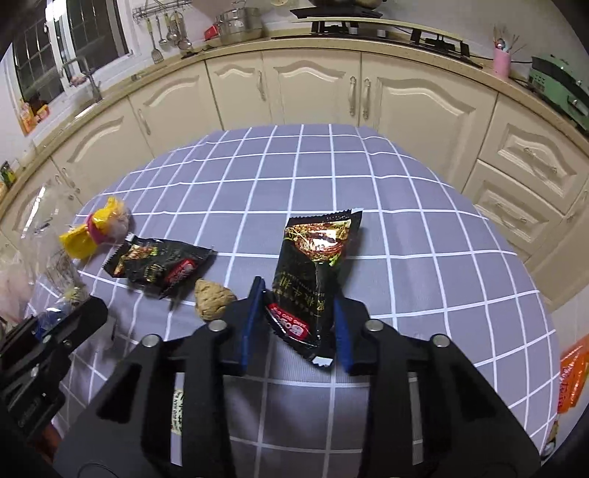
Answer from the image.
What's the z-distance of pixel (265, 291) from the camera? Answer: Pixel (265, 291) lies at roughly 11.1 cm from the camera.
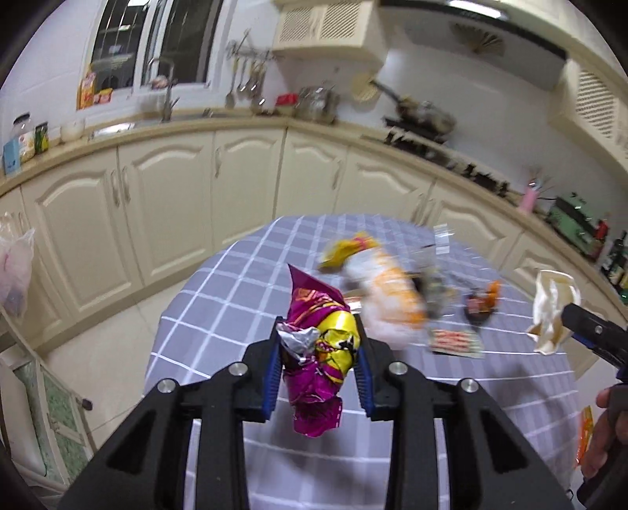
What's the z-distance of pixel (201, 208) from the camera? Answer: Pixel (201, 208) lies at roughly 102.5 cm from the camera.
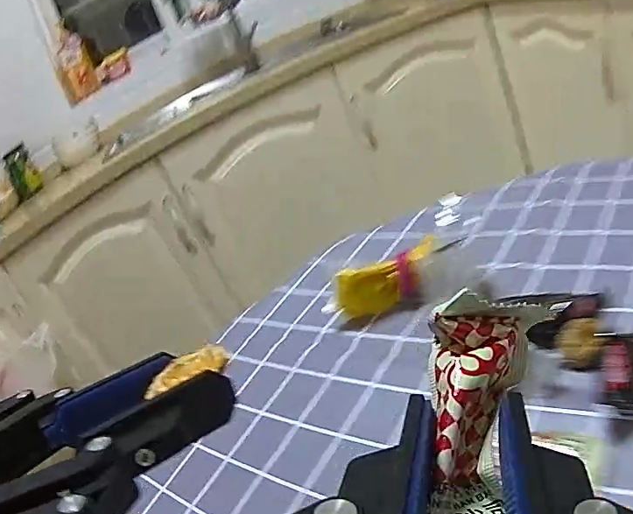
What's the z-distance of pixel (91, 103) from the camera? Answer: Pixel (91, 103) lies at roughly 156.0 cm from the camera.
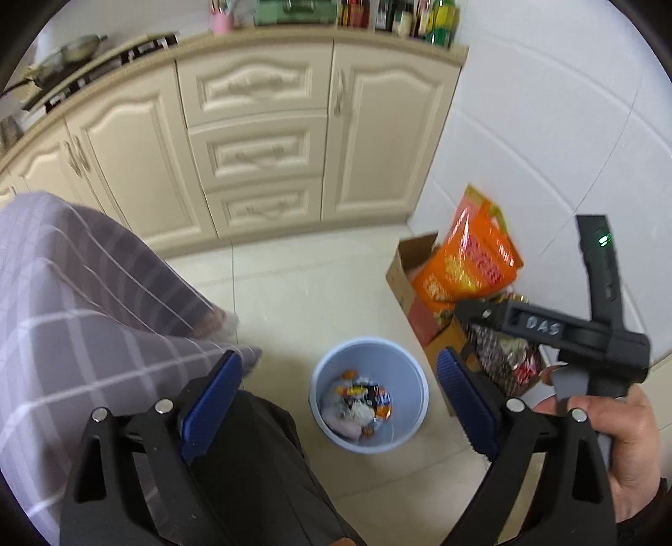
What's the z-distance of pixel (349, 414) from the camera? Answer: Pixel (349, 414) lies at roughly 62.5 cm from the camera.
